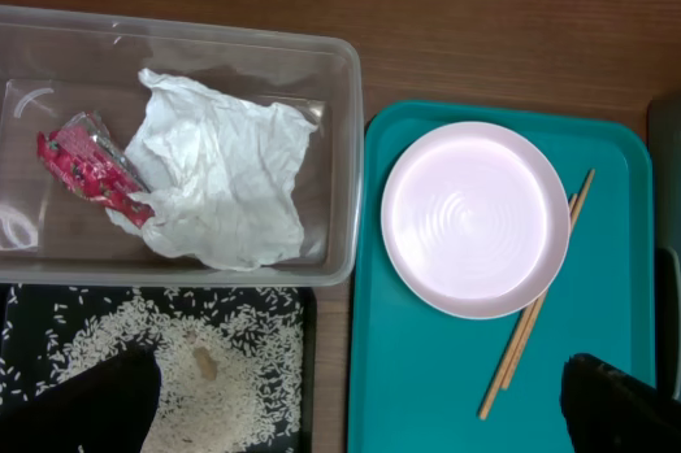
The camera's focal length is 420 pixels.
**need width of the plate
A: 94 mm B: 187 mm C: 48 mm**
B

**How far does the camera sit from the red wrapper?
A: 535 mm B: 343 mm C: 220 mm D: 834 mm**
B

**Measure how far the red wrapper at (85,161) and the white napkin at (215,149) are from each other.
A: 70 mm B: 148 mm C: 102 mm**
C

